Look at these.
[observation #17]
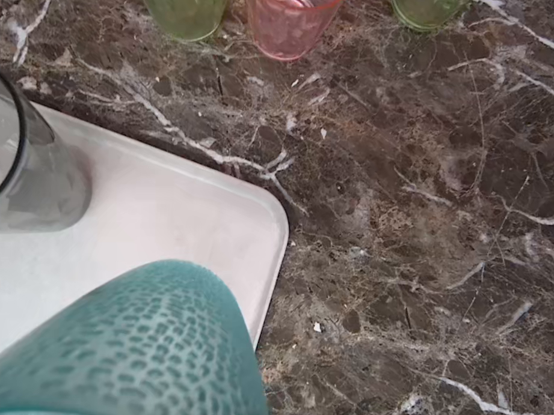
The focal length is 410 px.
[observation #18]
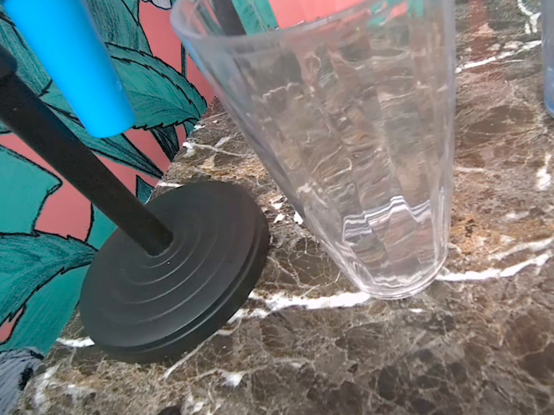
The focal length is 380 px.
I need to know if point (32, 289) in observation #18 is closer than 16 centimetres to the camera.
no
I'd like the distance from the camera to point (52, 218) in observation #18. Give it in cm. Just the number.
33.8
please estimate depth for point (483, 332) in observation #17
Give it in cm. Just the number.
35.7
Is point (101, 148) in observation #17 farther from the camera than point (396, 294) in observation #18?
yes
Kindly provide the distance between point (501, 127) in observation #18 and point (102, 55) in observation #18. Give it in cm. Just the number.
22.0
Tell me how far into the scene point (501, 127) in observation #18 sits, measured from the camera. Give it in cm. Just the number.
22.5
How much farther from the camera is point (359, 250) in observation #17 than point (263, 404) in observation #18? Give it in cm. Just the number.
16.8
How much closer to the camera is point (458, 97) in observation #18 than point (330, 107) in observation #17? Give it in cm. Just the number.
10.9
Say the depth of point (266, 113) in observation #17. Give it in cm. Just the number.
35.9
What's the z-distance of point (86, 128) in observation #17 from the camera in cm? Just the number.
32.4
